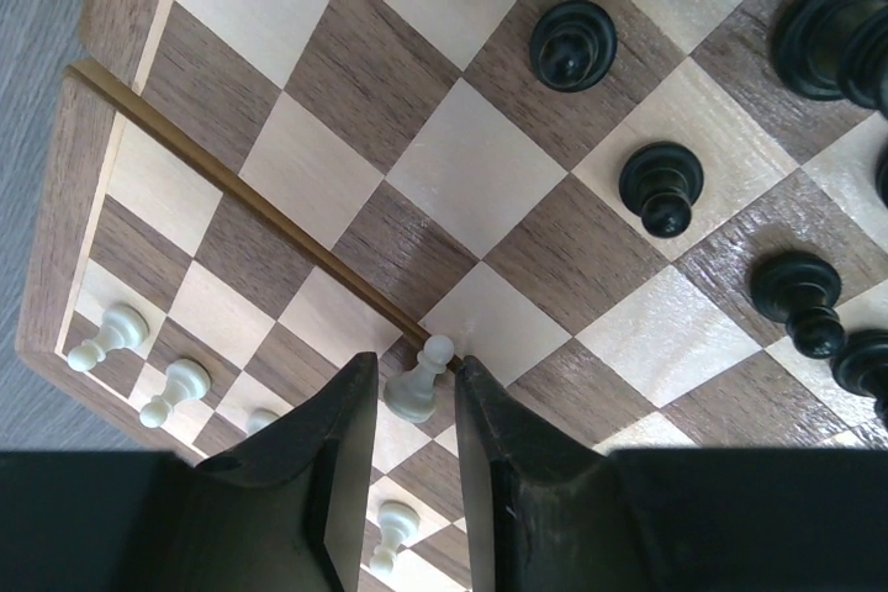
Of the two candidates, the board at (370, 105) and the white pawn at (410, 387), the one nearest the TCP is the white pawn.
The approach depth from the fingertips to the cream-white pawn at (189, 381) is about 0.6 inches.
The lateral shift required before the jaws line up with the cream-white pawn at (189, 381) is 3.0 inches to the left.
